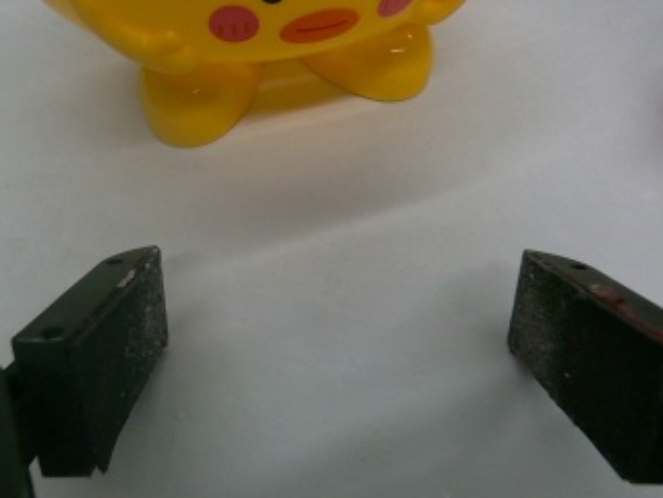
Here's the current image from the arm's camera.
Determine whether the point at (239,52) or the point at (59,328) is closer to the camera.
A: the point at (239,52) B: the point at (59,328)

B

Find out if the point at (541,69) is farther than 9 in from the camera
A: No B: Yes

A

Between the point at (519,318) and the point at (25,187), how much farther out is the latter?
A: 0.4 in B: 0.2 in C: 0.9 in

C

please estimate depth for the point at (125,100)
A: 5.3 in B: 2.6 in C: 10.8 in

A

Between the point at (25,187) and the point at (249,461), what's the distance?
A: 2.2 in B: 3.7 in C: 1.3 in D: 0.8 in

B

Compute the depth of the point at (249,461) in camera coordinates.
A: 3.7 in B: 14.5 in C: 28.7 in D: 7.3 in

A

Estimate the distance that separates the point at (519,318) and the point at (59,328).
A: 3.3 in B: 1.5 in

A

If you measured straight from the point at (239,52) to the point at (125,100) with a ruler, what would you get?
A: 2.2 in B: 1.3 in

A

